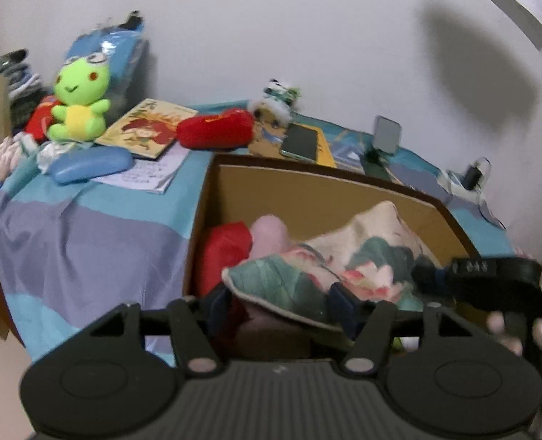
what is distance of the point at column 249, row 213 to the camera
Depth: 0.316 metres.

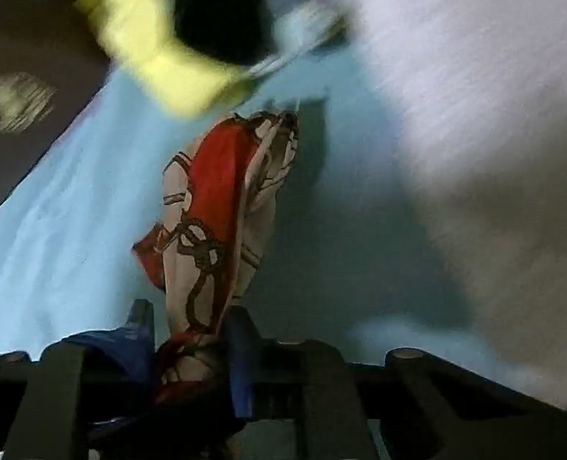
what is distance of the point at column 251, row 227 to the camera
Depth: 0.139 metres.

